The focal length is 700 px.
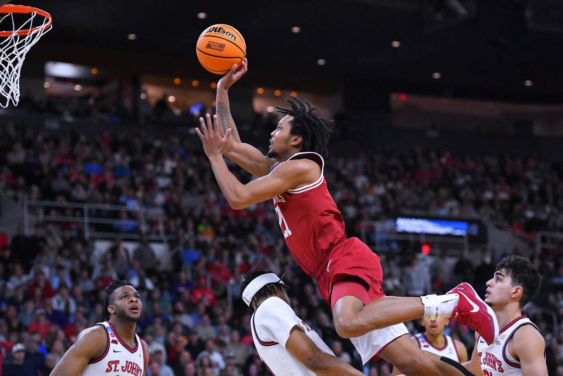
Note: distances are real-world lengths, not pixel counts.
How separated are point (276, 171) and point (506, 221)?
1867 centimetres

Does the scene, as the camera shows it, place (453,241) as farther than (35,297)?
Yes

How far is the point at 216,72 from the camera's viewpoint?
5633 mm

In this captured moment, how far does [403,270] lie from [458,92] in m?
14.7

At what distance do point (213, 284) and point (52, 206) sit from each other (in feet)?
13.1

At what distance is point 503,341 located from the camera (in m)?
4.91

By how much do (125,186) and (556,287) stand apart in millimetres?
11031

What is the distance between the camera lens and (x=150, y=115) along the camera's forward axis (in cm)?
2217

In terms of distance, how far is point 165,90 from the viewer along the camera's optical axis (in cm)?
2469

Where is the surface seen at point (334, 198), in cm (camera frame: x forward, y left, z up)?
(1934, -148, -29)

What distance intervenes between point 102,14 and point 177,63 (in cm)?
518

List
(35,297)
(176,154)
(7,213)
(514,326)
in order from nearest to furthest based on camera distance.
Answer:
(514,326) → (35,297) → (7,213) → (176,154)

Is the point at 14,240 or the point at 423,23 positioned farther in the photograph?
the point at 423,23

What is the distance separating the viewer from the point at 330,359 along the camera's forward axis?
4621 millimetres

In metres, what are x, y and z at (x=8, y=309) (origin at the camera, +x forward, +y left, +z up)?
(10.97, 4.30, -1.91)

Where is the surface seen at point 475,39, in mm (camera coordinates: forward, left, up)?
(21750, -6056, 4642)

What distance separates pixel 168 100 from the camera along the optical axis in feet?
80.7

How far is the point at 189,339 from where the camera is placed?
1184 cm

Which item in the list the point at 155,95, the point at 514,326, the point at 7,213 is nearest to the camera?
the point at 514,326

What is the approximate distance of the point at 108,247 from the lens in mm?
14906

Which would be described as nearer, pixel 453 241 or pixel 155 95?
pixel 453 241

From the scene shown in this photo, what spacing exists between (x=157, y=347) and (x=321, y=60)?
50.7 ft

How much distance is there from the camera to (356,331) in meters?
4.44
